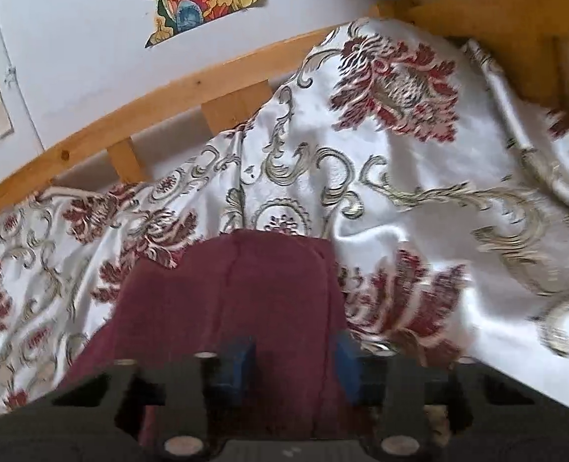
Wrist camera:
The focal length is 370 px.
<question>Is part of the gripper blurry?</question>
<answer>Yes, it looks blurry.</answer>
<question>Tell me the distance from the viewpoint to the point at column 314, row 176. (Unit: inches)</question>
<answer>13.8 inches</answer>
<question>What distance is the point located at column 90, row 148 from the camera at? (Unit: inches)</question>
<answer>22.9 inches</answer>
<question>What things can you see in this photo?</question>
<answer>Patterned fabric, maroon cloth, wooden frame, wall, colourful picture, gripper</answer>
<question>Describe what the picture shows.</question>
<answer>A plain maroon cloth lies against shiny pale fabric with a floral and scroll pattern, in front of a wooden frame and a pale wall, with a dark gripper at the bottom edge.</answer>
